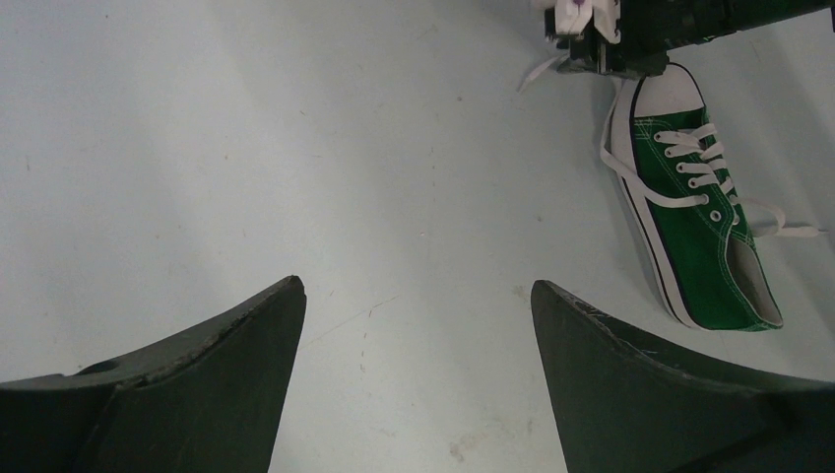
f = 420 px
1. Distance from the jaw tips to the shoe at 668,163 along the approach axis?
21.5 cm
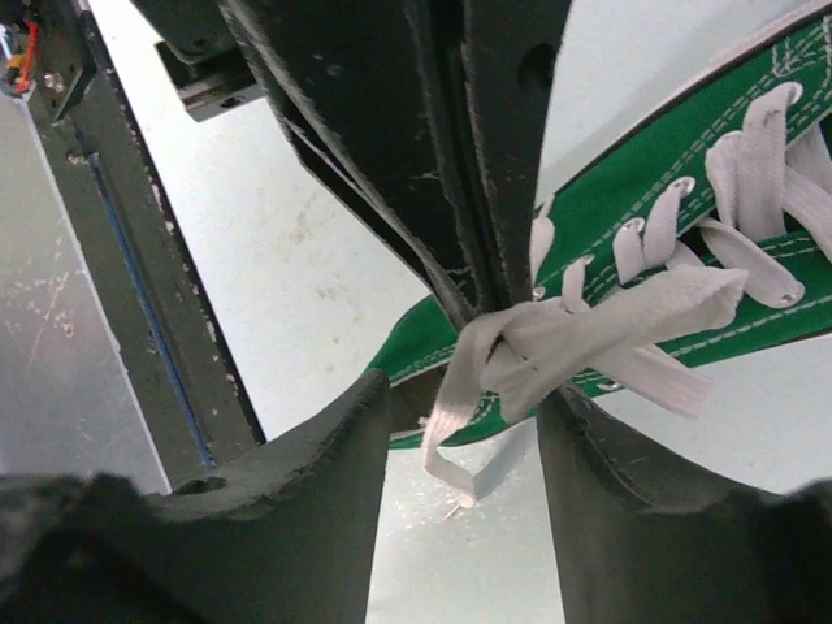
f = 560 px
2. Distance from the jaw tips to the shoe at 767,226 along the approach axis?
2.5 cm
